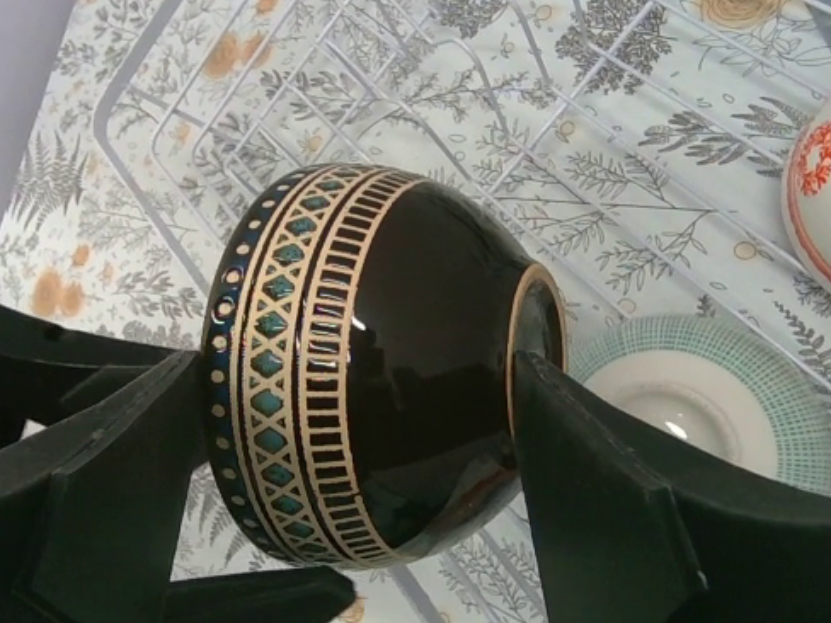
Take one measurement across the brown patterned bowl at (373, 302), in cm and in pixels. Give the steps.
True size ~ 9.0 cm
Edge pixels: (383, 169), (383, 564)
Size in pixels = 564 - 169 = 395 px
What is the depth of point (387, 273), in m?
0.137
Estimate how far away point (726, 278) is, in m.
0.297
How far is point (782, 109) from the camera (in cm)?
29.6
